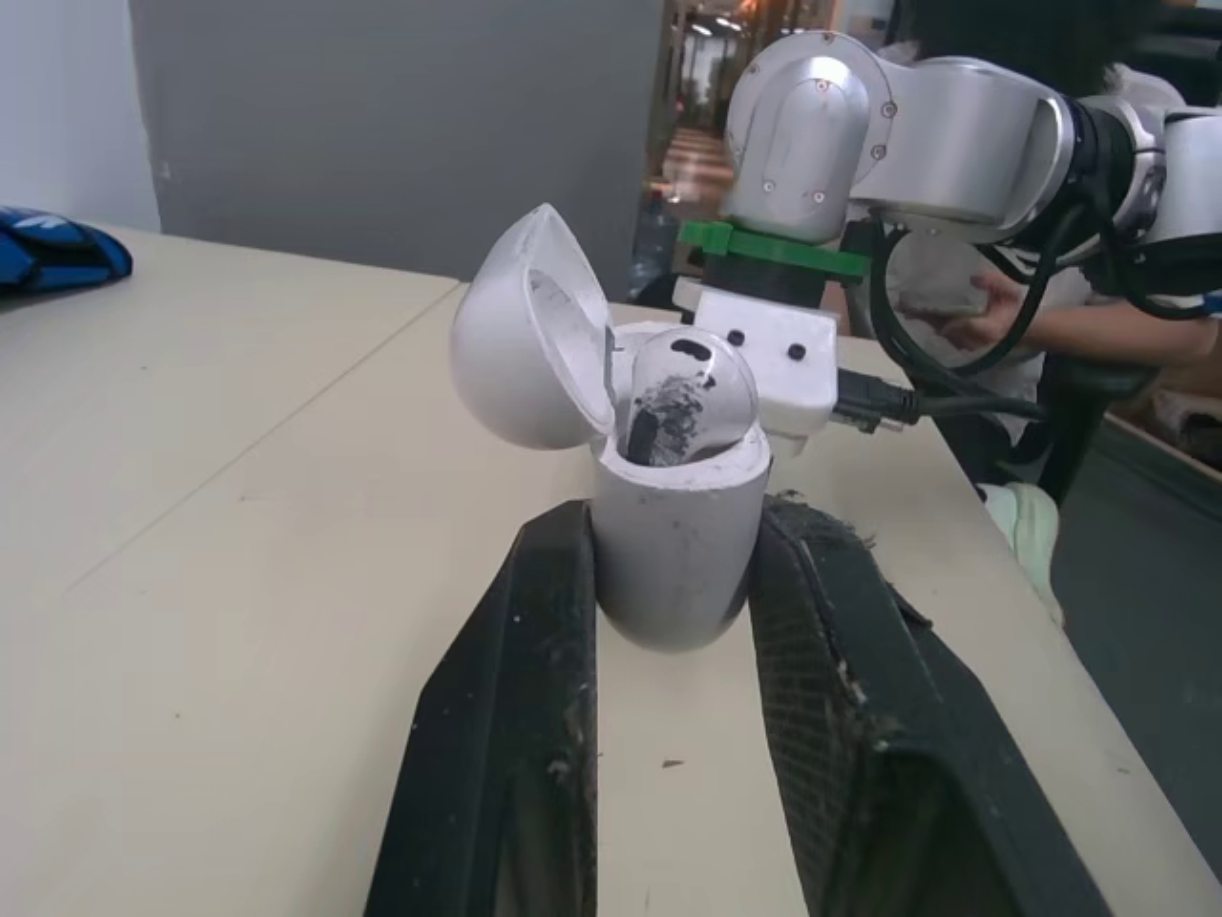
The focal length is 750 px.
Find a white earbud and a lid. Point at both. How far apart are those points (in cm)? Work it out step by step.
White earbud: at (694, 383), depth ≈ 8.0 cm
Lid: at (531, 339), depth ≈ 7.4 cm
Difference in the image plane ≈ 1.7 cm
Depth difference = 8.0 - 7.4 = 0.6 cm
Straight-line distance = √(difference in the image plane² + depth difference²) = √(1.7² + 0.6²) = 1.8 cm
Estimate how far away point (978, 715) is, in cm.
6.2
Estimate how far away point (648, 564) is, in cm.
8.0
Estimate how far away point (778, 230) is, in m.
0.258
